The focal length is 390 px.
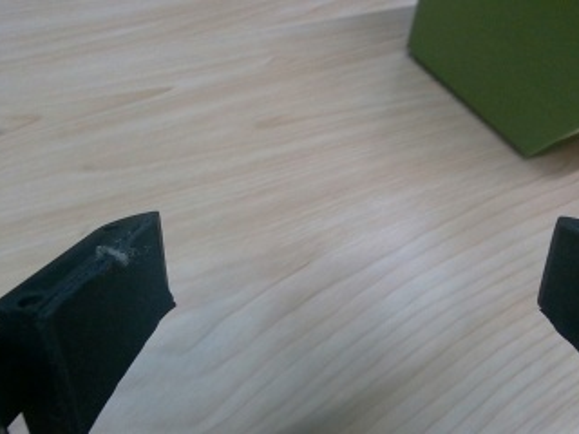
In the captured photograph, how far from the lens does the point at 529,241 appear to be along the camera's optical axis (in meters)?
0.176

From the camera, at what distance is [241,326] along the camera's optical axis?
154mm

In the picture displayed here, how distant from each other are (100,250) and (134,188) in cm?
13.0

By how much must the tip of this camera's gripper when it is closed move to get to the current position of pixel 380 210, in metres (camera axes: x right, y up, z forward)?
(0.027, 0.011, 0.075)

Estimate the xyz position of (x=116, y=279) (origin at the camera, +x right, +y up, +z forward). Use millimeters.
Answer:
(-31, -11, 74)

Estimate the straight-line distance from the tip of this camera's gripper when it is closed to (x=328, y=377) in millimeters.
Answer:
59

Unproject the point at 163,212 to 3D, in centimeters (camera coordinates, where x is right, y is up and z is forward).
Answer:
(-5.8, 0.2, 18.7)

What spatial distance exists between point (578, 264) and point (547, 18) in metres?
0.158

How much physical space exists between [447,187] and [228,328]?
0.128 meters

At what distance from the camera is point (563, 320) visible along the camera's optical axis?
7.5 cm

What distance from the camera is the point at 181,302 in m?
0.159

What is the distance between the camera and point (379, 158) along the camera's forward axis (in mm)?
209

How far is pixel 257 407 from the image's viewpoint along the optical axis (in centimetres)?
13.6

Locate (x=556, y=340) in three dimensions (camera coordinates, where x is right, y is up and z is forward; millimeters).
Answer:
(106, -49, 148)

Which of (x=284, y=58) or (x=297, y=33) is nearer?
(x=284, y=58)

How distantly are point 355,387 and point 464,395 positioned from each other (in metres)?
0.039

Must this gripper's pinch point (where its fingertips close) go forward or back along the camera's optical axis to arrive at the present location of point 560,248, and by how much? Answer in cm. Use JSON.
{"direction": "back", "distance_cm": 3.9}

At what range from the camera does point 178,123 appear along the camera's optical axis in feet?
0.736

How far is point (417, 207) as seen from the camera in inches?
7.44

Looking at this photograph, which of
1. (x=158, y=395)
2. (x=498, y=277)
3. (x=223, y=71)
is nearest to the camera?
(x=158, y=395)

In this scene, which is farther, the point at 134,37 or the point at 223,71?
the point at 134,37

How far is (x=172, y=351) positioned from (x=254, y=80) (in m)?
0.171

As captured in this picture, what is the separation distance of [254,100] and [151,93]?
0.062 m

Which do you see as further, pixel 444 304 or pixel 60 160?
pixel 60 160

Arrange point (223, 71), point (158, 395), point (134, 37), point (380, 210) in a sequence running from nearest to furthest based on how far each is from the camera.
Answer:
point (158, 395) → point (380, 210) → point (223, 71) → point (134, 37)

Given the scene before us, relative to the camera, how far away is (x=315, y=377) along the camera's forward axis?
0.142 m

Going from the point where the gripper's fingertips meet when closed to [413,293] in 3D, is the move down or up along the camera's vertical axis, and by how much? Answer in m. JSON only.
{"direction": "down", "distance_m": 0.025}
